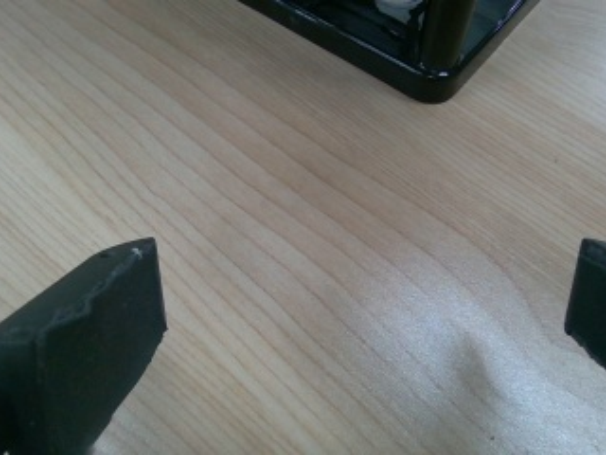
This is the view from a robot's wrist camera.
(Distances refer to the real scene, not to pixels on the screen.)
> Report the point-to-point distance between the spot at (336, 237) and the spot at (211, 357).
About 0.057m
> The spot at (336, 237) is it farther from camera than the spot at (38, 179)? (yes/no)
No
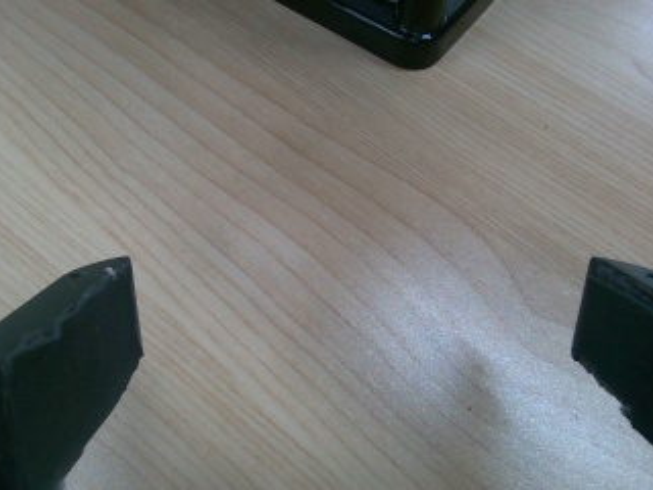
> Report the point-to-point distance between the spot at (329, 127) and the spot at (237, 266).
About 0.062m
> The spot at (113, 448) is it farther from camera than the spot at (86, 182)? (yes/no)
No
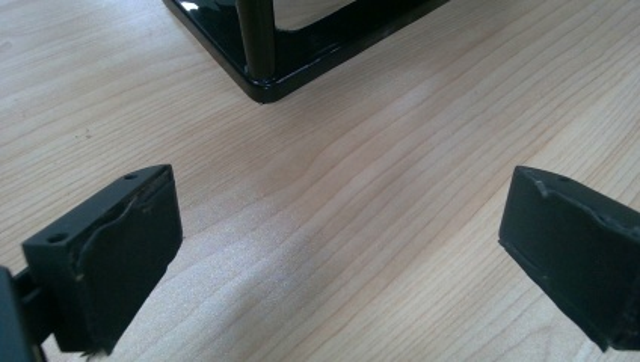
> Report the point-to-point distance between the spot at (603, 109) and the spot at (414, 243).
About 0.154m
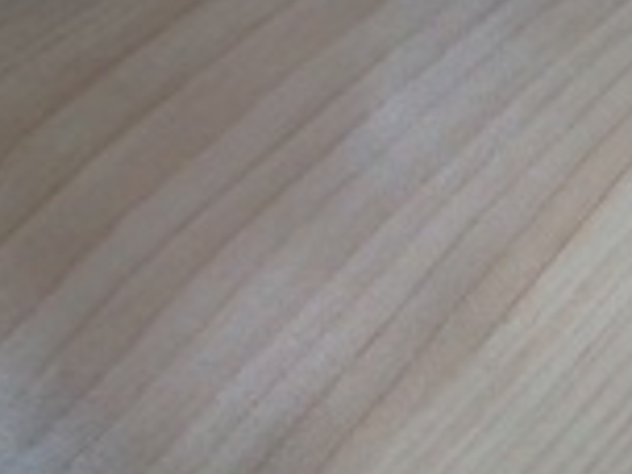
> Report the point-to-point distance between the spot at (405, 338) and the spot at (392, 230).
About 0.019m
